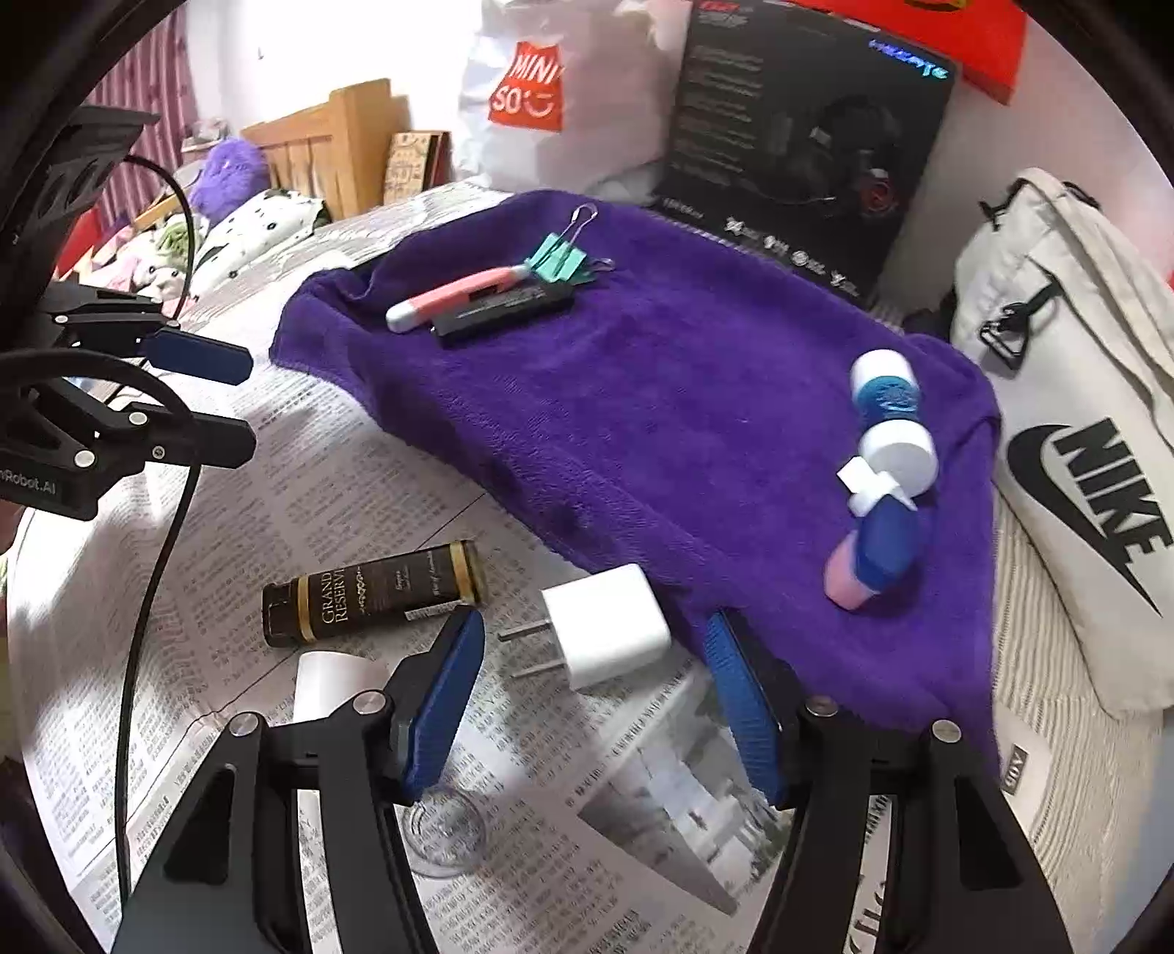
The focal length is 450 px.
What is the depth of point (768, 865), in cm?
9.5
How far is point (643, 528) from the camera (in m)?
0.120
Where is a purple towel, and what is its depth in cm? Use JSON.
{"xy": [674, 425], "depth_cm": 18.7}
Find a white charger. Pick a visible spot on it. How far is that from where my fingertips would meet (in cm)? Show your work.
Where the fingertips would meet: pixel (600, 623), depth ≈ 12.9 cm
White charger: pixel (609, 627), depth ≈ 11.6 cm
Ahead = object depth − fingertip depth = 11.6 − 12.9 = -1.3 cm
Right of the fingertips ≈ 0.2 cm
Down from the fingertips ≈ -0.3 cm
Distance = √(ahead² + right² + down²) = √((-1.3)² + 0.2² + (-0.3)²) = 1.3 cm
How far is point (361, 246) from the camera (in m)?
0.294
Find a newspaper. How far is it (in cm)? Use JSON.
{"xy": [629, 826], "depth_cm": 10.4}
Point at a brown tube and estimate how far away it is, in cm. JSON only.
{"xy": [328, 604], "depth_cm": 12.2}
